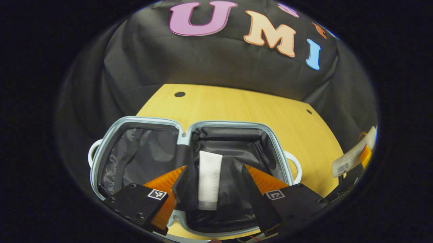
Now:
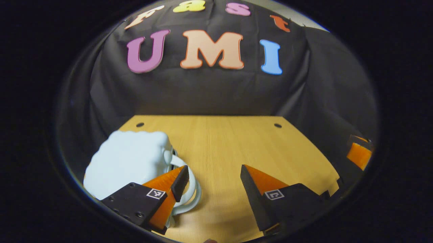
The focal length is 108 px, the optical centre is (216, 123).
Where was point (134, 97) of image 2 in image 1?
[173, 63]
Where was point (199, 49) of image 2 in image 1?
[262, 30]
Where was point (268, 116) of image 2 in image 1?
[299, 101]
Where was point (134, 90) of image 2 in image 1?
[174, 55]
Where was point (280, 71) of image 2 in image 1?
[318, 67]
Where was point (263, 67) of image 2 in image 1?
[307, 60]
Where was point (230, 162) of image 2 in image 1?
[292, 139]
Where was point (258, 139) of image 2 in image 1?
[300, 121]
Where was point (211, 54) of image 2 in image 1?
[272, 38]
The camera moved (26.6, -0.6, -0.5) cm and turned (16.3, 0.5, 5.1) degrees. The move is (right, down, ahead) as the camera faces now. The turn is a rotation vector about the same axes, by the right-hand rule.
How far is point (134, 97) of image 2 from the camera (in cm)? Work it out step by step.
In image 1: (173, 63)
Lens distortion: too large to triangulate
Estimated depth: about 52.7 cm
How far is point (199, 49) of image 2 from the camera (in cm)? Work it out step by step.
In image 1: (262, 30)
Lens distortion: too large to triangulate
Estimated depth: about 42.3 cm
